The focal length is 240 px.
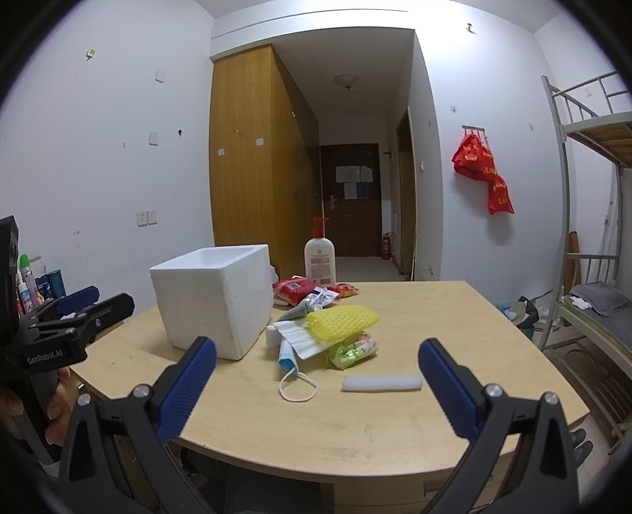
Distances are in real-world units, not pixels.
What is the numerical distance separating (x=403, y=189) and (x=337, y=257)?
1.893 m

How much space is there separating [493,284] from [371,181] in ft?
9.772

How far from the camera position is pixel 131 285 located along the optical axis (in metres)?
1.091

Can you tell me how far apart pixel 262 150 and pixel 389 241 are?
2919 millimetres

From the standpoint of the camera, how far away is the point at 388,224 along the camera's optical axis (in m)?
4.138

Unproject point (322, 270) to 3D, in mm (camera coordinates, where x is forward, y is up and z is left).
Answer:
(653, -3, -16)

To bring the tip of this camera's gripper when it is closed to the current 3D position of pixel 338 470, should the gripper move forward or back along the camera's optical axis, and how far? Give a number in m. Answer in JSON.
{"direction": "forward", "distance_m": 0.046}

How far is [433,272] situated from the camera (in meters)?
1.833

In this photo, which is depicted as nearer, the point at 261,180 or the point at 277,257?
the point at 261,180

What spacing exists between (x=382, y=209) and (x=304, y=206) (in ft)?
5.990

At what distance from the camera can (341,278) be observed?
323.1cm

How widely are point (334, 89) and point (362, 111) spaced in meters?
1.033

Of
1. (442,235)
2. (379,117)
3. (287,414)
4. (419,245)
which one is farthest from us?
(379,117)

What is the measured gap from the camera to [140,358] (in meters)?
0.349

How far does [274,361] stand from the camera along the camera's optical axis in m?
0.369

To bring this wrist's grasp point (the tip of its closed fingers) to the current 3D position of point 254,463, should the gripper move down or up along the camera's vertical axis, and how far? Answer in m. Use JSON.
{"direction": "down", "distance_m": 0.165}

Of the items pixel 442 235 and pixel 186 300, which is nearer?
pixel 186 300

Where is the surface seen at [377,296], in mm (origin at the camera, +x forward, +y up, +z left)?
(612, -69, -158)

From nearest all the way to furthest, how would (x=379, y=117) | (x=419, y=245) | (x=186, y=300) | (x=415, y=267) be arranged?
(x=186, y=300) < (x=419, y=245) < (x=415, y=267) < (x=379, y=117)

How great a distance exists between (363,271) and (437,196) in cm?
197.1

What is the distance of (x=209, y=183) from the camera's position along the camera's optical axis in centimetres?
185.4

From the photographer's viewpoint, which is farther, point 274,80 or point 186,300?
point 274,80

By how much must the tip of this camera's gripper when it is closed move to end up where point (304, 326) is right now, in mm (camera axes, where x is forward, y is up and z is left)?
(256, -56, 21)

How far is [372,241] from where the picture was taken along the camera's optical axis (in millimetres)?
4273

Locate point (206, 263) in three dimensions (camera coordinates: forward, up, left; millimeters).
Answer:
(504, 13, 247)

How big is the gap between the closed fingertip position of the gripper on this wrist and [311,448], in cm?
17.0

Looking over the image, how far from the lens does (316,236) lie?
0.639 metres
